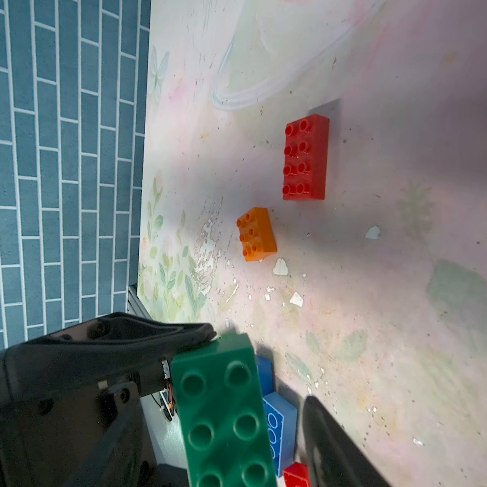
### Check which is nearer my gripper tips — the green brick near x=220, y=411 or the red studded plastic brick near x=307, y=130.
The green brick

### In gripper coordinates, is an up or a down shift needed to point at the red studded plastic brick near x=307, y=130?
Up

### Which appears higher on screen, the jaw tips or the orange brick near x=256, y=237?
The orange brick near x=256, y=237

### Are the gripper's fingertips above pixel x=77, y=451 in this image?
Yes

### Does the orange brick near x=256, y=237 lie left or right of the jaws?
Right

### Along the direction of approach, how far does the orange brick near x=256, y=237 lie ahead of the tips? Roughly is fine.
8 in

